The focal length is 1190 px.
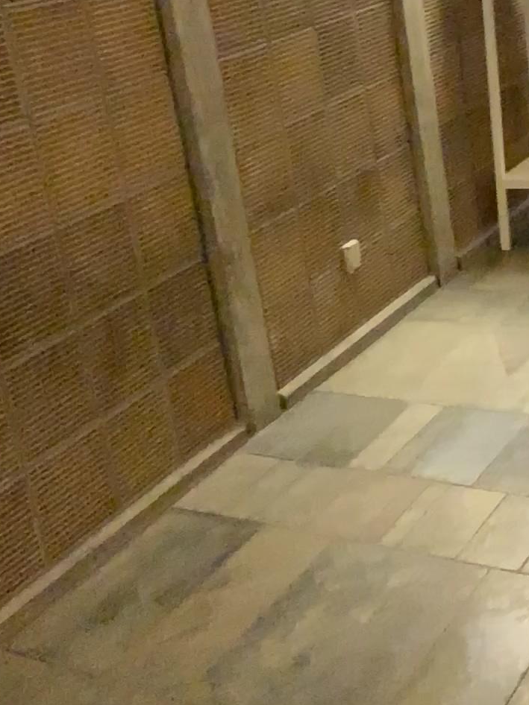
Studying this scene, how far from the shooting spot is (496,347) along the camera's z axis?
3730mm

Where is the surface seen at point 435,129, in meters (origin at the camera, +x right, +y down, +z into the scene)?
(0.62, -0.81, 4.26)

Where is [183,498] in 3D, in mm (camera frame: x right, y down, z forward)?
(-210, 379, 3187)

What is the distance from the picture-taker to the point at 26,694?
2531 millimetres

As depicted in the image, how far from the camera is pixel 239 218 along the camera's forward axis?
337cm

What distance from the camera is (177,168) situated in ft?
10.4

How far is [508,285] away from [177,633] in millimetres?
2079

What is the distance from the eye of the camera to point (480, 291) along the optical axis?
421 centimetres

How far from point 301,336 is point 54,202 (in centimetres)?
115

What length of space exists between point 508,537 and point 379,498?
0.39 m

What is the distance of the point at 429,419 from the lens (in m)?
3.37

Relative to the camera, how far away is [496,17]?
15.5ft

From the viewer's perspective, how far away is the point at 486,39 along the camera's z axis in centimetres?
462

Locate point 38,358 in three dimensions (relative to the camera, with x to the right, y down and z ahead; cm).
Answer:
(-52, 1, 281)

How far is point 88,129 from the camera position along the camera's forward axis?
287 cm
